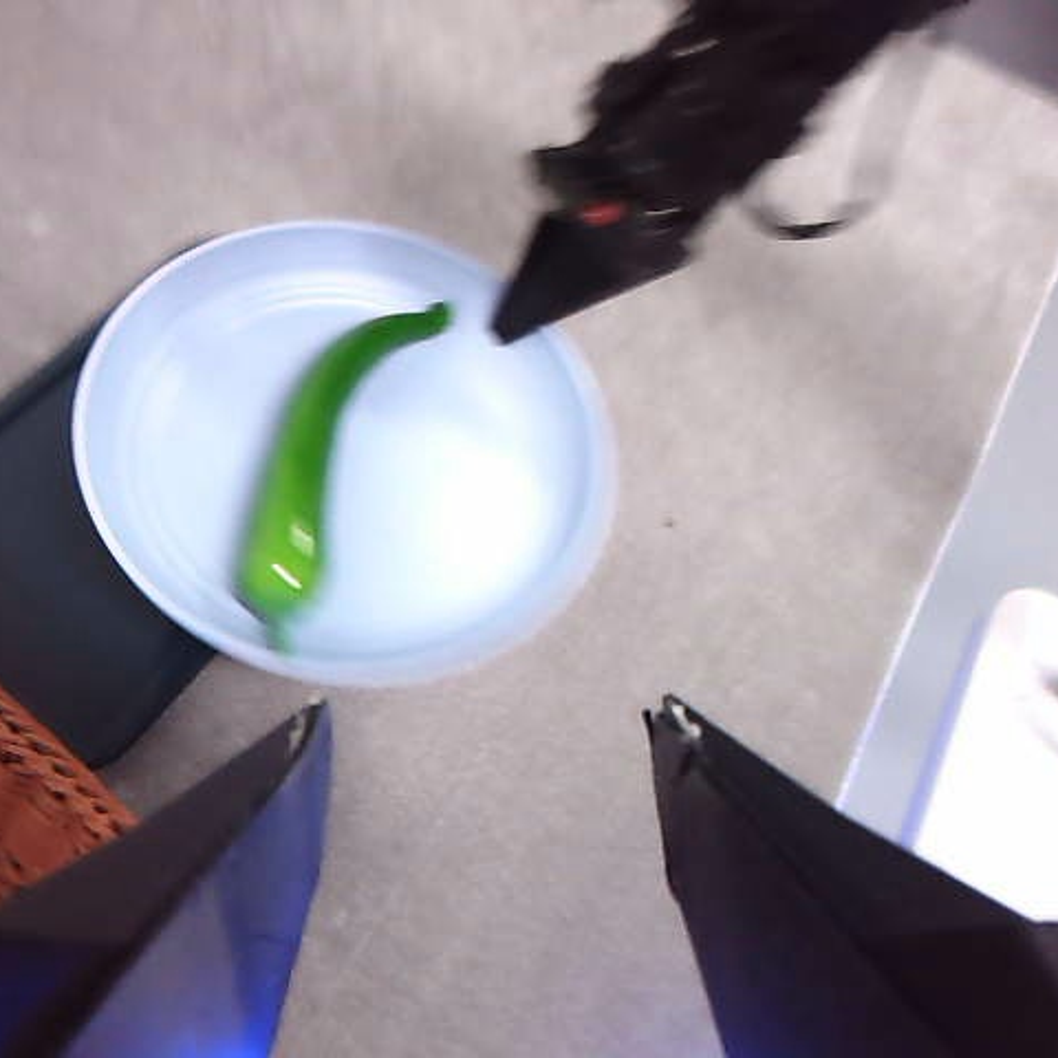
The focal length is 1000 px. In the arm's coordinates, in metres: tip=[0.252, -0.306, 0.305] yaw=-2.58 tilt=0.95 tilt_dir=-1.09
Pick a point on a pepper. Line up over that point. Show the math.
Pepper: at (281, 519)
Going straight down, the gripper lands at: (407, 1035)
Error right in the picture ≈ -0.066 m
Error up in the picture ≈ 0.193 m
Picture right, in the arm's axes = (cos(yaw), sin(yaw)) = (cos(-2.58), sin(-2.58)) = (-0.846, -0.533)
Picture up, in the arm's axes = (-sin(yaw), cos(yaw)) = (0.533, -0.846)
Move = error right × picture right + error up × picture up = -0.066 × (-0.846, -0.533) + 0.193 × (0.533, -0.846) = (0.159, -0.128) m
Goal = tip + move = (0.252, -0.306) + (0.159, -0.128) = (0.411, -0.434) m
Distance to move = √(0.159² + (-0.128)²) = 0.204 m
Lined up already (within 0.02 m)? 0.204 ≥ 0.02, so no
